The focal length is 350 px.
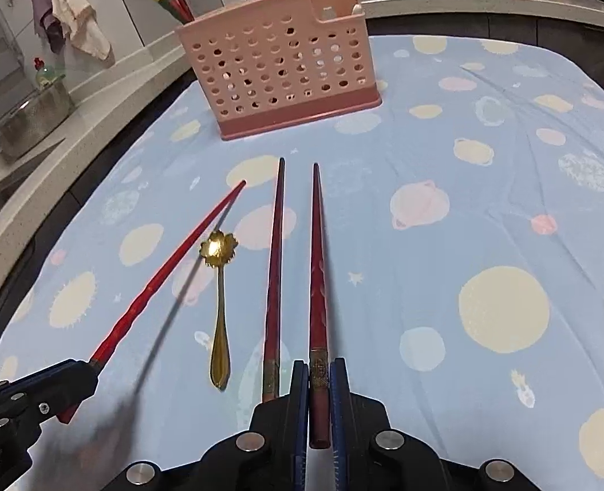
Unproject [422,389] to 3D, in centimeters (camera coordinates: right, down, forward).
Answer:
(5.6, 6.6, 14.8)

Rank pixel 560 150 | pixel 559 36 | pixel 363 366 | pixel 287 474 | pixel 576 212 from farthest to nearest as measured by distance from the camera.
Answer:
pixel 559 36 → pixel 560 150 → pixel 576 212 → pixel 363 366 → pixel 287 474

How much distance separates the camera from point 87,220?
14.25 inches

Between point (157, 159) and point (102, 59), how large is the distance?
2.171 ft

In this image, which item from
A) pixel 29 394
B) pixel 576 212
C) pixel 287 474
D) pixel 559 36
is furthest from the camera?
pixel 559 36

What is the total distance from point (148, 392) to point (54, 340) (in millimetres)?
137

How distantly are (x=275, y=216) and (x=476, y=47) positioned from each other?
42.0cm

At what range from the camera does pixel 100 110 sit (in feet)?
1.847

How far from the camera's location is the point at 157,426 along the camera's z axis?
16.9 cm

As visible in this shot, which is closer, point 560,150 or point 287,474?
point 287,474

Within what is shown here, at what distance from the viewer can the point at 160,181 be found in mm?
364

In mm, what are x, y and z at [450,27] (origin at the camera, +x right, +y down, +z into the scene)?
(313, -489, 622)

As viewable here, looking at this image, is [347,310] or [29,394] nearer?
[29,394]

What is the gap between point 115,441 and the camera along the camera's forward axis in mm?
167

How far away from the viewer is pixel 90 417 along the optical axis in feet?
0.601

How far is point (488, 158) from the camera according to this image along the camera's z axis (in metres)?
0.248

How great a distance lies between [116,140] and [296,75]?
0.363 meters

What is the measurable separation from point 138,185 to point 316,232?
0.249m

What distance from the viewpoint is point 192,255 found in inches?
10.30

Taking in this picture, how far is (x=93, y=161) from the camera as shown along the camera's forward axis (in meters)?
0.484

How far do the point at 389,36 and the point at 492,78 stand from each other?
0.630 ft

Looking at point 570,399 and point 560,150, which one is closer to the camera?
point 570,399

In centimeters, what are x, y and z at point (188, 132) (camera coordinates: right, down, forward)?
(-14.6, -14.7, 42.6)
